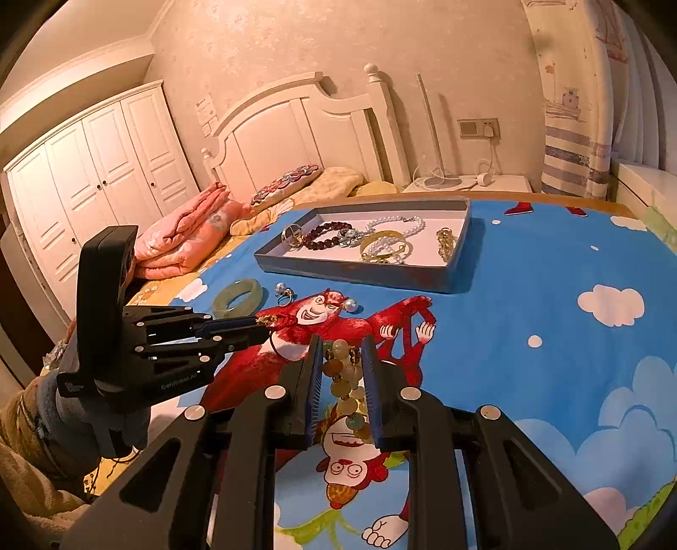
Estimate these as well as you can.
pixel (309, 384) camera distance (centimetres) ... 8
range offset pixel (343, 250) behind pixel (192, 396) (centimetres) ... 15
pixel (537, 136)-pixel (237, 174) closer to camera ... pixel (537, 136)
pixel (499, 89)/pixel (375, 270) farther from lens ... pixel (499, 89)
